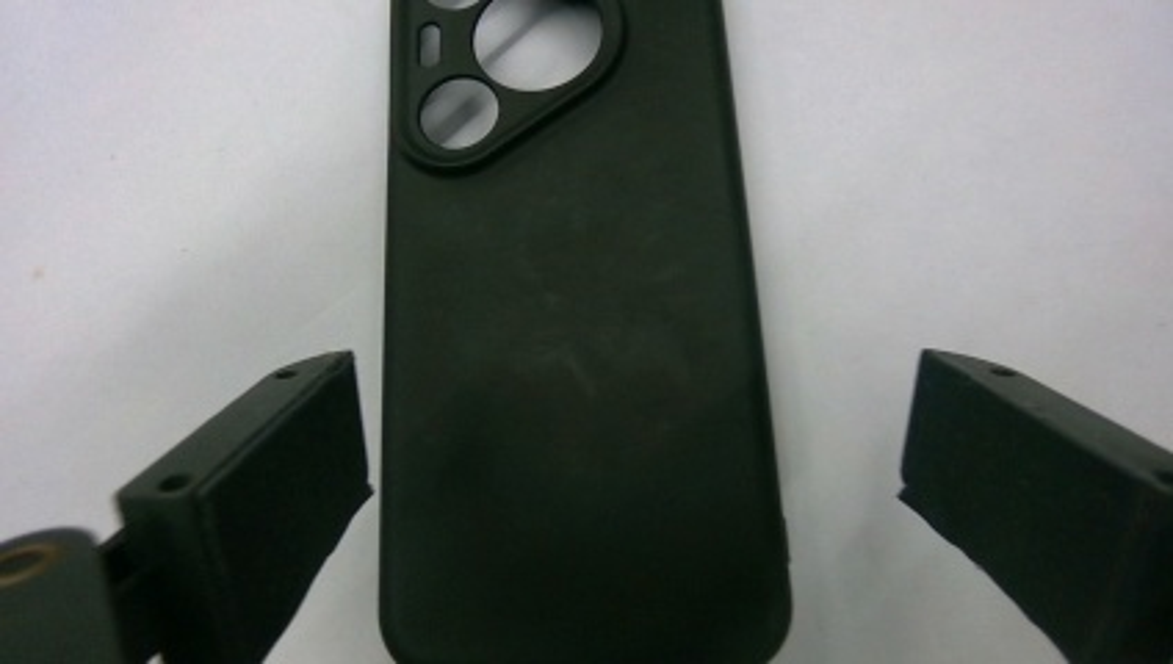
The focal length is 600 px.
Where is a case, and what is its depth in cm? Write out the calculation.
Position in the image: (582, 363)
Edges: (385, 332), (759, 332)
Size in the image = 759 - 385 = 374 px
Actual size ≈ 8.0 cm
Distance from the camera = focal length × actual size / size in the image = 600 × 8.0 / 374 = 12.8 cm
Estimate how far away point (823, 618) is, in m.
0.119
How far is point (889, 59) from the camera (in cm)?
14.4
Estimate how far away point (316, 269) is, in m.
0.143
